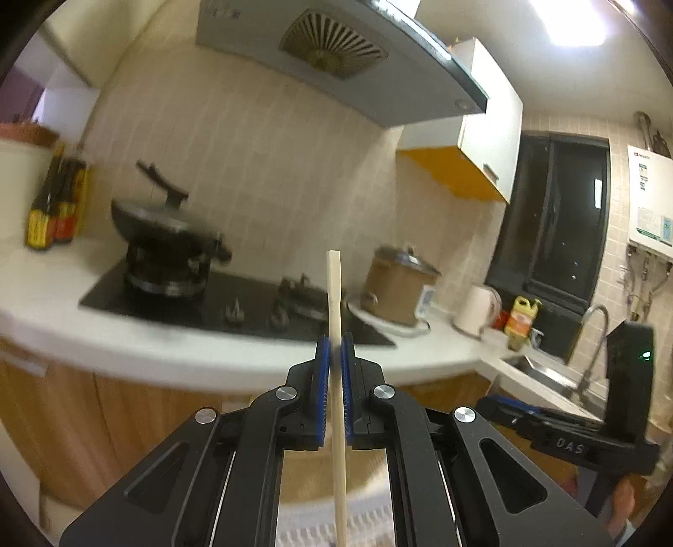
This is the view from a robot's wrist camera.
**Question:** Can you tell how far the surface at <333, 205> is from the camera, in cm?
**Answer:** 100.2 centimeters

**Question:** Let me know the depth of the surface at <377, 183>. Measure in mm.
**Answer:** 1066 millimeters

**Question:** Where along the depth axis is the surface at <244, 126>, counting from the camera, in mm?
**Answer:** 740 millimeters

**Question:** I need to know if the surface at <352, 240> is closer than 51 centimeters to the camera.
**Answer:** No

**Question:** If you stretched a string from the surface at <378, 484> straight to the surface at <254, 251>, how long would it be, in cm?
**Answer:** 81.7 centimeters

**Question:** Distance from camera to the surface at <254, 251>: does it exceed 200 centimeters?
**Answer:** No

